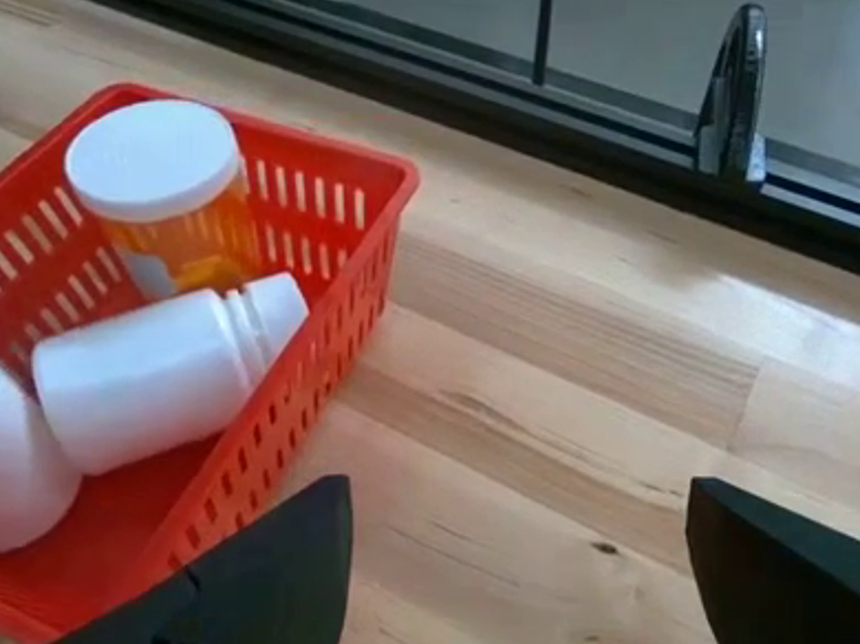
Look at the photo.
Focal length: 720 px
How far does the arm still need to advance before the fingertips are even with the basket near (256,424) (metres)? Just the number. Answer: 0.057
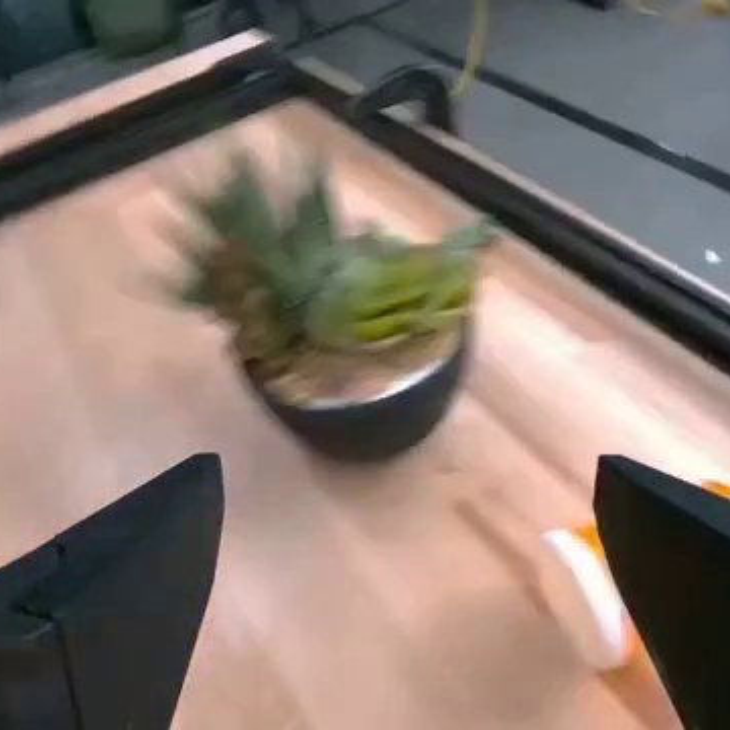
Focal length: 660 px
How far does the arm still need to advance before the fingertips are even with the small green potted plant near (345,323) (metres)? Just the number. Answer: 0.144
